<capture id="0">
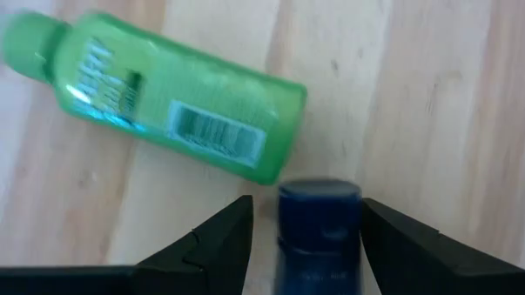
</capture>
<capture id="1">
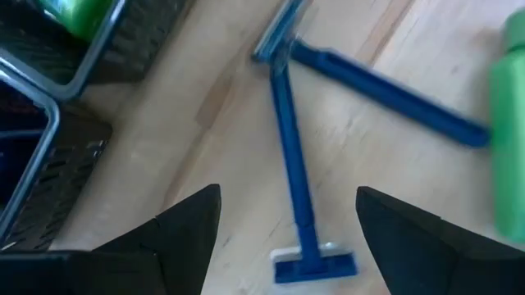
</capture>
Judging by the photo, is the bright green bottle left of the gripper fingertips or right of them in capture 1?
right
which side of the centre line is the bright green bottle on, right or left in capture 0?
left
